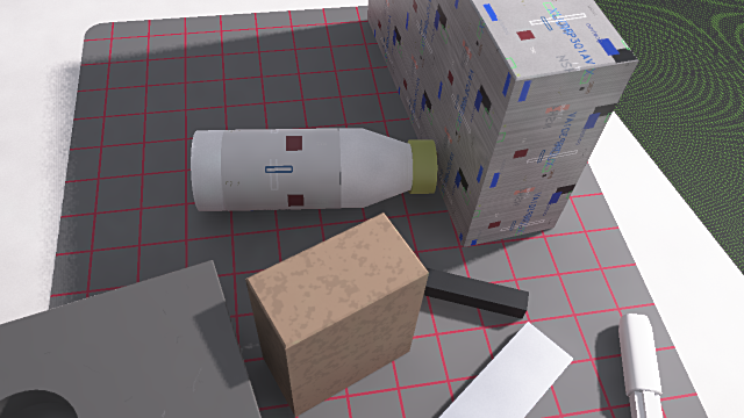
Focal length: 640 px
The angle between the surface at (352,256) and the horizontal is 0°.
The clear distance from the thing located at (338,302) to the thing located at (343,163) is 0.05 meters.
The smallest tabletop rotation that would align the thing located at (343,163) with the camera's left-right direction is 4°.
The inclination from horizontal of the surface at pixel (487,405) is 0°.
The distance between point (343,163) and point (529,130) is 0.10 meters.
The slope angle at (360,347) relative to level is 90°.
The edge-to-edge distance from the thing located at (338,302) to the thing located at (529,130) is 0.06 meters.
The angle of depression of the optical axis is 54°.
